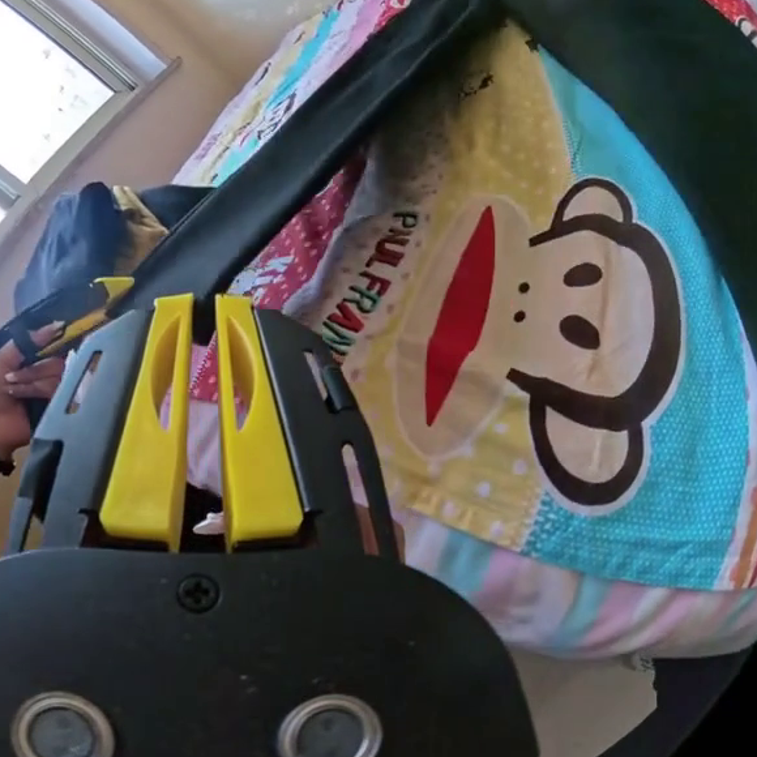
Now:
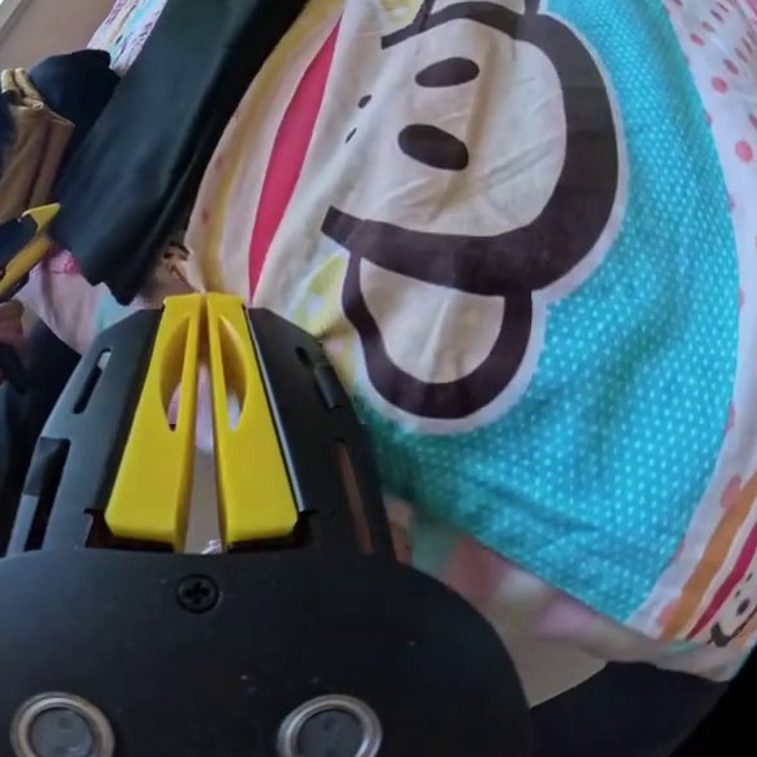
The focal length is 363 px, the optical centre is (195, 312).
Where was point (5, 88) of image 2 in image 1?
[124, 205]
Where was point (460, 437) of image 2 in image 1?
[613, 512]
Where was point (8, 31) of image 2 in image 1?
[94, 147]
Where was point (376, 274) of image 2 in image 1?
[559, 418]
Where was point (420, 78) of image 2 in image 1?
[564, 277]
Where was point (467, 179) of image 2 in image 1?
[603, 352]
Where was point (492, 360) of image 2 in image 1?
[628, 462]
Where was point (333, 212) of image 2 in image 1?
[518, 375]
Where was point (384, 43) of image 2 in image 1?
[529, 243]
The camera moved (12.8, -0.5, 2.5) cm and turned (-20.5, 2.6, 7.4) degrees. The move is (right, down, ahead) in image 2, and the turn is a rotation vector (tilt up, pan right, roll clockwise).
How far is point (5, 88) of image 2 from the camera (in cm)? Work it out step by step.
Same point in image 1: (124, 205)
Lens distortion: too large to triangulate
Depth ≈ 49.9 cm
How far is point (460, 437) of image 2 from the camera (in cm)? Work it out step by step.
Same point in image 1: (613, 512)
Lens distortion: too large to triangulate
Depth ≈ 9.5 cm
